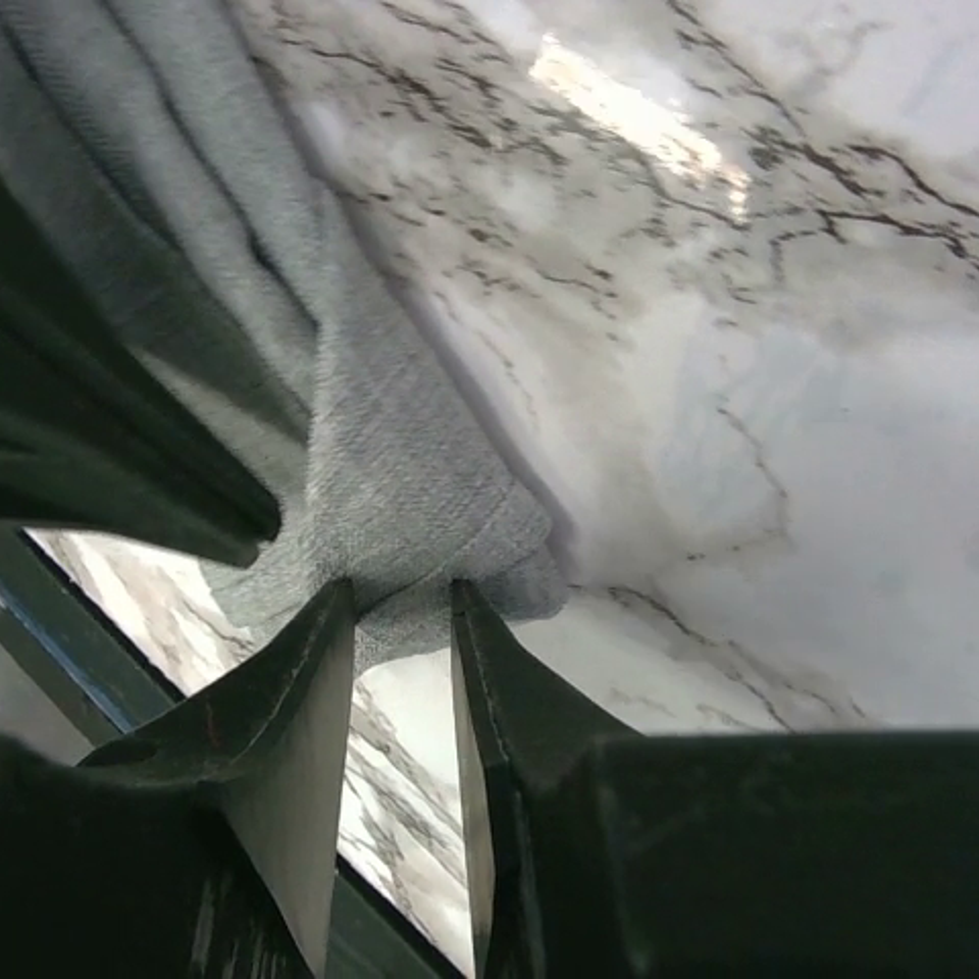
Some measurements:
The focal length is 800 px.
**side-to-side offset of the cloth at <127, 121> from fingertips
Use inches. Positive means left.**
1.9

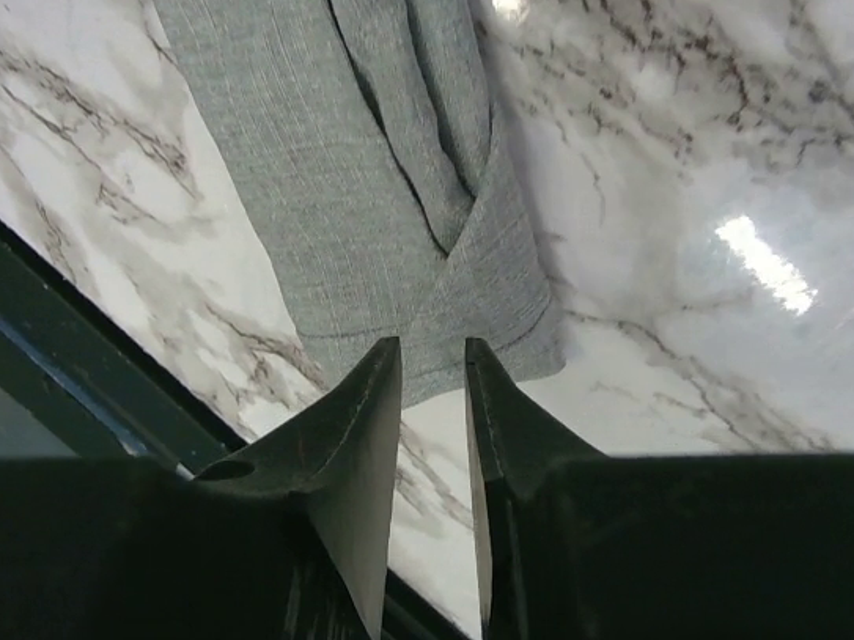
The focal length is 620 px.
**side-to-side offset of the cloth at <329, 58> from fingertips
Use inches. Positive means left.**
1.0

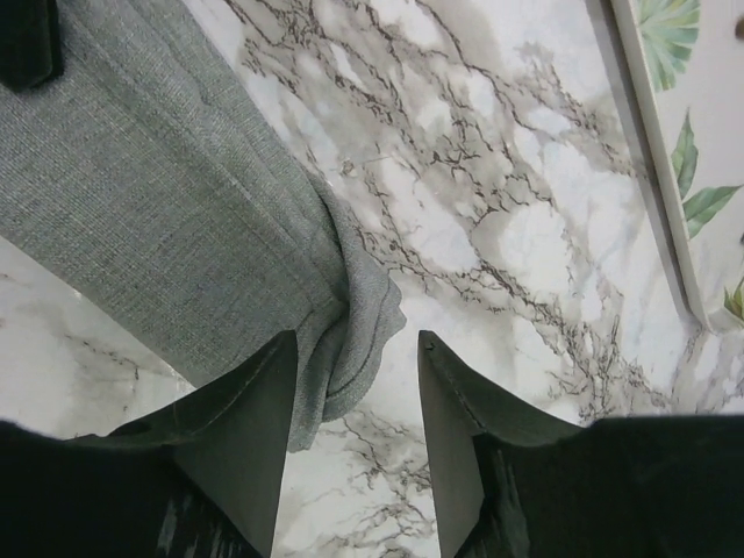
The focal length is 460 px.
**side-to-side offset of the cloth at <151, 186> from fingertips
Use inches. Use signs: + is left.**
2.6

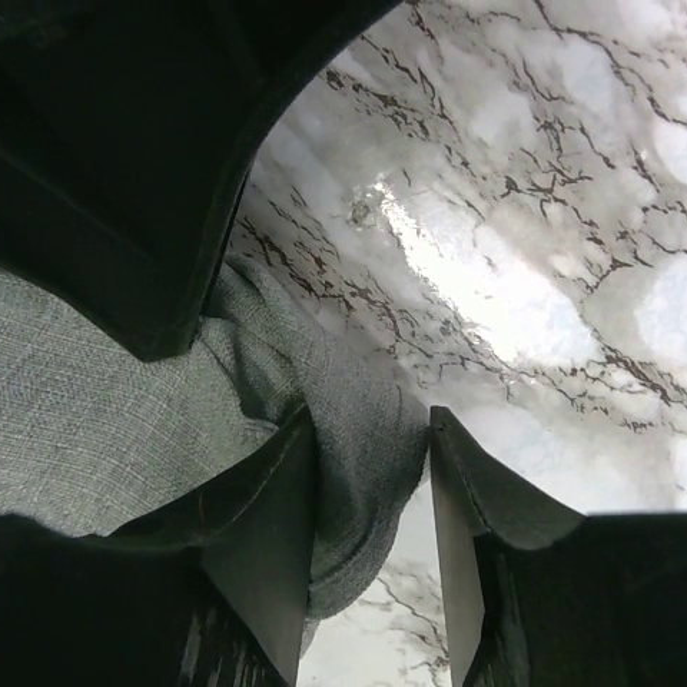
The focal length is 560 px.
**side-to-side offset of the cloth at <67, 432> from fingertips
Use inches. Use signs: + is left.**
2.8

